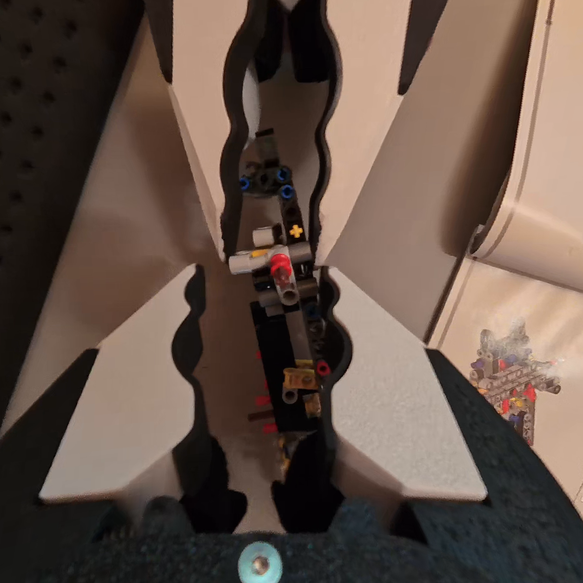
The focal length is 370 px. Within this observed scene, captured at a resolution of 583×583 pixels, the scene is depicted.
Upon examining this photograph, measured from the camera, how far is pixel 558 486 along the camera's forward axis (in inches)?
2.56

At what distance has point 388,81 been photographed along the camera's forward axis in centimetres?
12.2

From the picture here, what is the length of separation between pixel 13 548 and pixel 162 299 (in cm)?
6.8

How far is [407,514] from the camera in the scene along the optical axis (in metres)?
0.06

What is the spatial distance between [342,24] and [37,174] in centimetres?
20.6

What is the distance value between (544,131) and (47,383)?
1.107 feet

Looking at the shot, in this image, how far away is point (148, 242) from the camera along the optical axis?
0.24 meters

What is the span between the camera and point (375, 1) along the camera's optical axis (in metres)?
0.12

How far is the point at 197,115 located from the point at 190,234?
0.396ft

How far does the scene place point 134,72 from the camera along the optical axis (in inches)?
9.43

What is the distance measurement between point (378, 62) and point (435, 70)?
129 millimetres

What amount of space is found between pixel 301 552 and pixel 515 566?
31 millimetres

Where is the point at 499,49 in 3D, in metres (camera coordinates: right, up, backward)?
(0.112, 0.132, -0.221)

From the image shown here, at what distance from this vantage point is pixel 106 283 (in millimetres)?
247

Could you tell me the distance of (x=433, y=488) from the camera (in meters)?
0.06

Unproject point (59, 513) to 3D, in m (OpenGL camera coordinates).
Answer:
(-0.037, -0.035, -0.055)

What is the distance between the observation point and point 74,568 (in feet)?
0.15

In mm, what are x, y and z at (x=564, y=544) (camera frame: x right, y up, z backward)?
(40, -37, -57)
